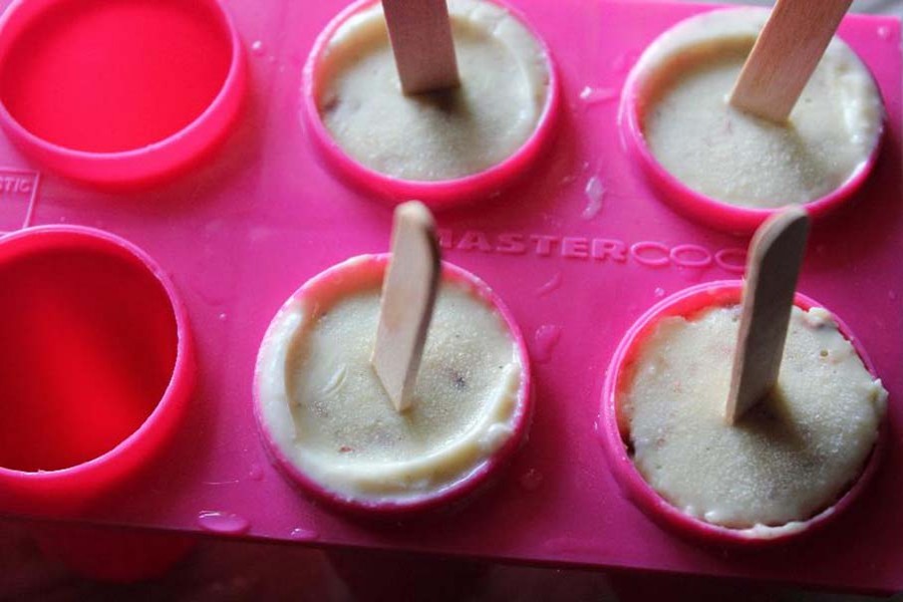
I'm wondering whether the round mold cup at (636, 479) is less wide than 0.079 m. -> yes
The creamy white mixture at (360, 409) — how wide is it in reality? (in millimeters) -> approx. 48 mm
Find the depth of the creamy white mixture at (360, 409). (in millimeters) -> approx. 309 mm
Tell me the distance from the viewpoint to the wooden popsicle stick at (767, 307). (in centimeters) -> approx. 28.1 cm
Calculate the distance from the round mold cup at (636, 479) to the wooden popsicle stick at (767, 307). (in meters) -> approx. 0.042 m
